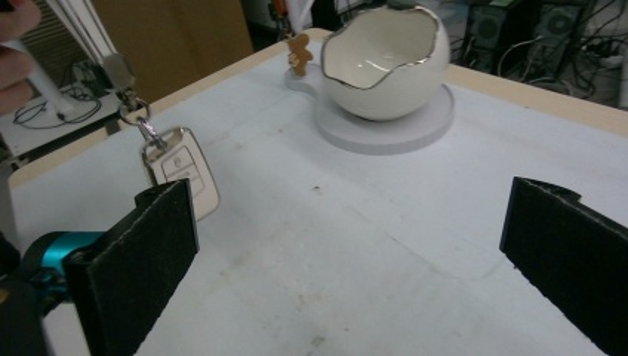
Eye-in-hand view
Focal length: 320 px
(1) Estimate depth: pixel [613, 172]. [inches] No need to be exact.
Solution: The depth is 11 in.
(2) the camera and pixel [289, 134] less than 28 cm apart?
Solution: no
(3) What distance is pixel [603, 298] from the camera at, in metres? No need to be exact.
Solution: Roughly 0.06 m.
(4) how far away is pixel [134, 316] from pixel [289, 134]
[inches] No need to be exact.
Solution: They're about 14 in apart.
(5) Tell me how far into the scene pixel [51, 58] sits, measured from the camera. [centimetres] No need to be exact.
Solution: 185 cm or so.
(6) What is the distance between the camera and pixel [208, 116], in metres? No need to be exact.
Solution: Estimated at 0.46 m.
